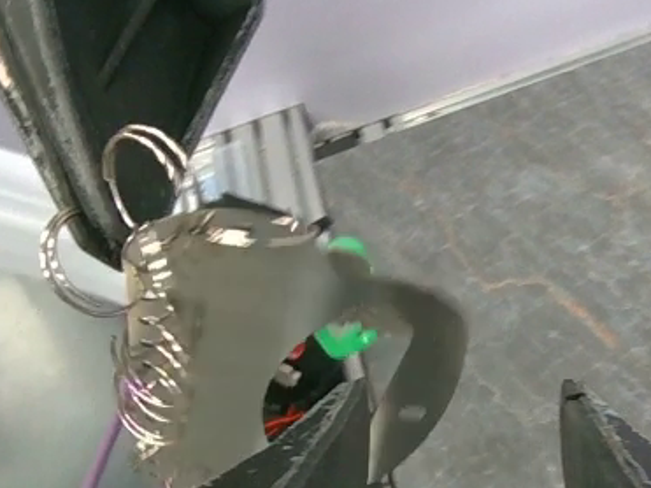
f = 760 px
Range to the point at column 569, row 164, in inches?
23.6 inches
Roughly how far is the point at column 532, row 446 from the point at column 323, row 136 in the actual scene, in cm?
38.7 centimetres
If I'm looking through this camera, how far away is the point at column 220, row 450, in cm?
15.3 centimetres
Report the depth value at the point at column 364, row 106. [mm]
780 millimetres
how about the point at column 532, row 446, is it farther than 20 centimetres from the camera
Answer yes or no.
yes
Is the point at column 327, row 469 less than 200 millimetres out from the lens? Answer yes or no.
yes
